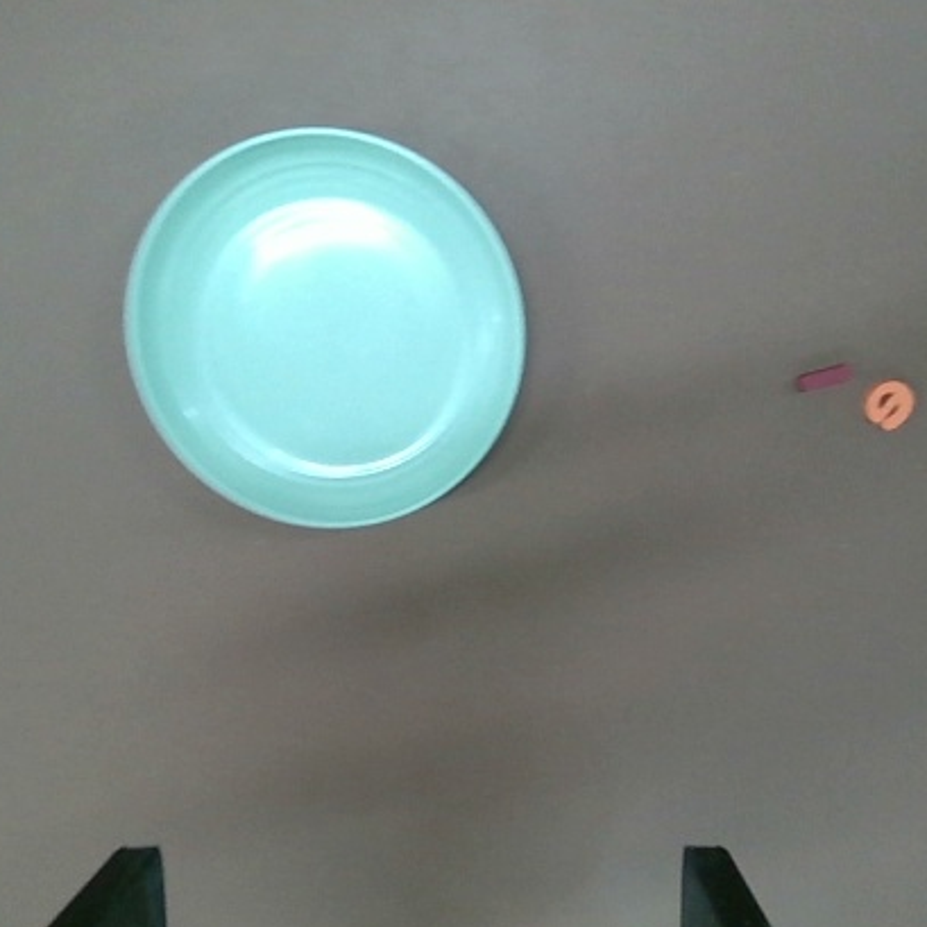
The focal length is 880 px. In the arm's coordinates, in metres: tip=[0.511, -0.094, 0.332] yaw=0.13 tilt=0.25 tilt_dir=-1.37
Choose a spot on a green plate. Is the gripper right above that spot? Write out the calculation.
Green plate: pixel (325, 309)
Going straight down, the gripper lands at: (448, 449)
Gap right in the image: about -0.061 m
Gap up in the image: about 0.074 m
Image right, in the arm's axes = (cos(yaw), sin(yaw)) = (cos(0.13), sin(0.13)) = (0.992, 0.130)
Image up, in the arm's axes = (-sin(yaw), cos(yaw)) = (-0.130, 0.992)
Move = gap right * image right + gap up * image up = -0.061 * (0.992, 0.130) + 0.074 * (-0.130, 0.992) = (-0.070, 0.065) m
Goal = tip + move = (0.511, -0.094) + (-0.070, 0.065) = (0.441, -0.029) m
Length of the move = sqrt((-0.070)^2 + 0.065^2) = 0.096 m
Lined up (within 0.02 m)? 0.096 >= 0.02, so no
